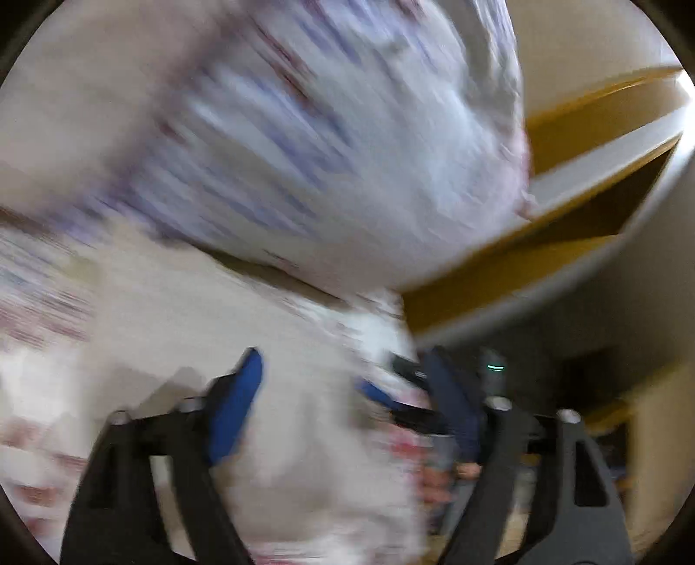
farther of the point at (x=394, y=384) and the point at (x=137, y=335): The point at (x=394, y=384)
sensor-to-point at (x=225, y=493) distance: 127 millimetres
floral cover (x, y): (x=143, y=313)
